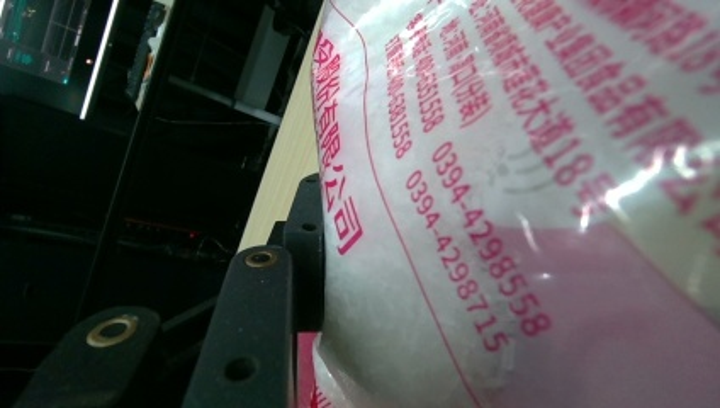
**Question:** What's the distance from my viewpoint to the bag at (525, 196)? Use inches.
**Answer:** About 2.2 in

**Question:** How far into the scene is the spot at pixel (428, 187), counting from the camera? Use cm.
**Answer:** About 6.7 cm

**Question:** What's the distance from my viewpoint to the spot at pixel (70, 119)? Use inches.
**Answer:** About 50.1 in

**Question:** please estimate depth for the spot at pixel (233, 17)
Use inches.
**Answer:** About 59.0 in

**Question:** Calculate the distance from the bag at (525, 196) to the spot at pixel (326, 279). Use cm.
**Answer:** About 4.5 cm

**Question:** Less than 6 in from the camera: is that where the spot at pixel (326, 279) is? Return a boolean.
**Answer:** True

